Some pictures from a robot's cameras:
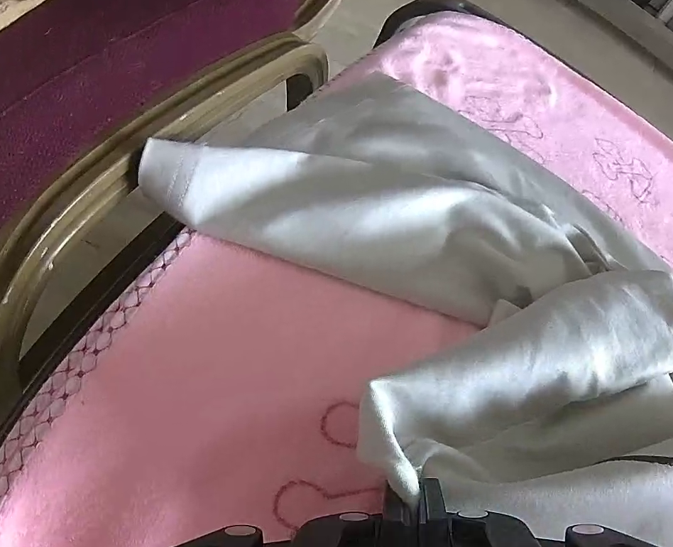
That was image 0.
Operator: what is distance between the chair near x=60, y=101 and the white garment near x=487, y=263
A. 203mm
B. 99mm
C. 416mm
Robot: A
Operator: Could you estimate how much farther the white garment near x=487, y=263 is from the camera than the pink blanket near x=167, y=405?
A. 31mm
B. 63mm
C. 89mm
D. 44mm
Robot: B
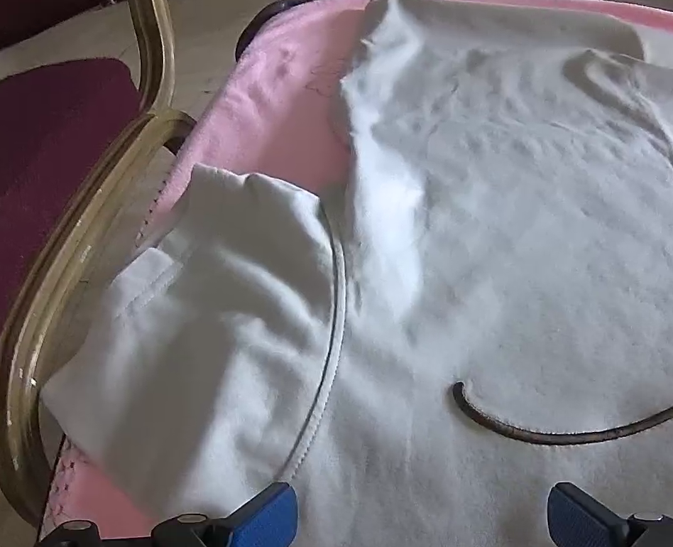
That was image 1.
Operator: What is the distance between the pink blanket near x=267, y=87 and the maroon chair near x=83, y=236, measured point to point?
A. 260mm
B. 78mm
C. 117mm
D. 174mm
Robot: D
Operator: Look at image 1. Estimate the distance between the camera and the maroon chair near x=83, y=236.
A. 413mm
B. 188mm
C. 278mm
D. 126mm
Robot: C
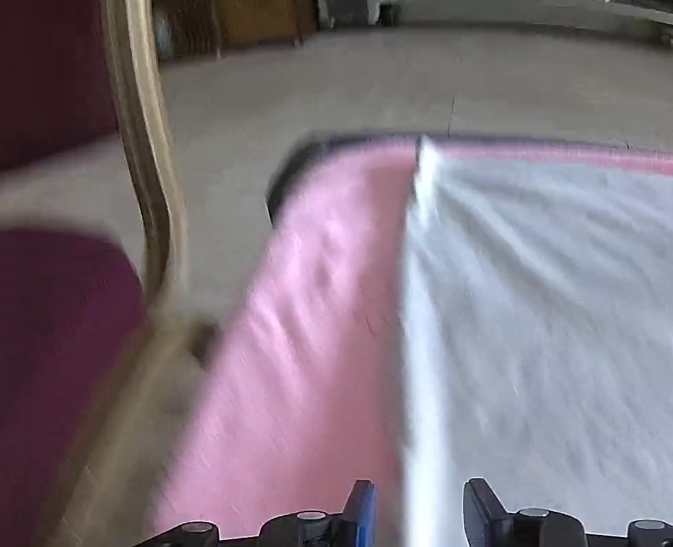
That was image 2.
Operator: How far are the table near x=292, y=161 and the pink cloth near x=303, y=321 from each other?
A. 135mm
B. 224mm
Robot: B
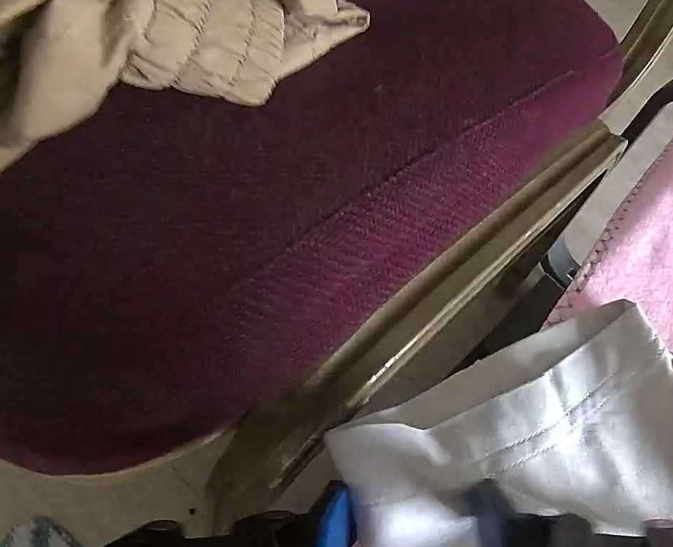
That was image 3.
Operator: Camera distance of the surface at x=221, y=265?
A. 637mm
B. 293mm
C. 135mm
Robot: C
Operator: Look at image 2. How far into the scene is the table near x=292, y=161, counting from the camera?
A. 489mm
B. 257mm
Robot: A
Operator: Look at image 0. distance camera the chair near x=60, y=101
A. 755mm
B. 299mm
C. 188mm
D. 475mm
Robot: C
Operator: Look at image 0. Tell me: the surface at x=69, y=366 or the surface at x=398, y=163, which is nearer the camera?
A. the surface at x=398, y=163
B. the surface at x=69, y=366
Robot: B
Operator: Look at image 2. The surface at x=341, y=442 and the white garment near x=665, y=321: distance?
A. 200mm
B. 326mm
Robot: A
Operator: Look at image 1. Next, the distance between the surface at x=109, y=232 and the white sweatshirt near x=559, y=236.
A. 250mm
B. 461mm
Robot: A
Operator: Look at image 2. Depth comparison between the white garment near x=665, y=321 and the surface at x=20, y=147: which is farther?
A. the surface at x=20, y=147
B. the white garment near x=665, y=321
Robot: A
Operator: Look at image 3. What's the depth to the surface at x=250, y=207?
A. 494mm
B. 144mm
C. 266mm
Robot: B
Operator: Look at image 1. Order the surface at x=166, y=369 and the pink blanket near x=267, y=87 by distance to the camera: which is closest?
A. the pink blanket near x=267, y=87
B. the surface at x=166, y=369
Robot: B
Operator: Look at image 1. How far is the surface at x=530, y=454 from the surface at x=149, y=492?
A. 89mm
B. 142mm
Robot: B
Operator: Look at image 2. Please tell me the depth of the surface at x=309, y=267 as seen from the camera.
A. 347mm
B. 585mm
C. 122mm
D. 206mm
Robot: A
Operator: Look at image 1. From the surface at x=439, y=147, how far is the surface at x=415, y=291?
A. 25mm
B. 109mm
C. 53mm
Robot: B
